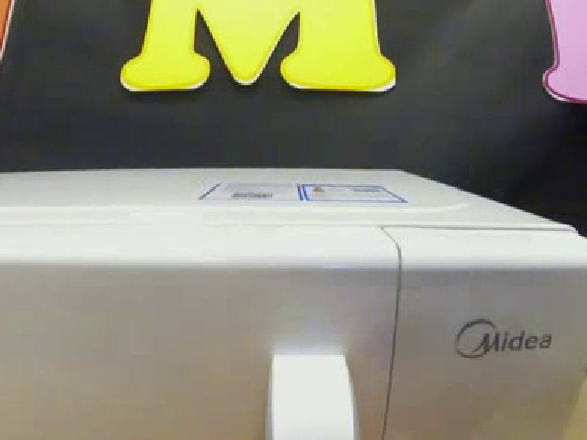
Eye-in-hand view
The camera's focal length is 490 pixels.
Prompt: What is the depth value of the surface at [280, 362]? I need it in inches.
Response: Close to 4.7 inches.

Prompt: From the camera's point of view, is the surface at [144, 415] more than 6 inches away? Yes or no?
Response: no

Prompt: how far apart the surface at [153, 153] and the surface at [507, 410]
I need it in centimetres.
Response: Approximately 51.5 centimetres.

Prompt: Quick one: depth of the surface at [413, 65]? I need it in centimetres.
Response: Roughly 57.6 centimetres from the viewpoint.

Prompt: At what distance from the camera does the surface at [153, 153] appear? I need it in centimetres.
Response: Somewhere near 55.8 centimetres.

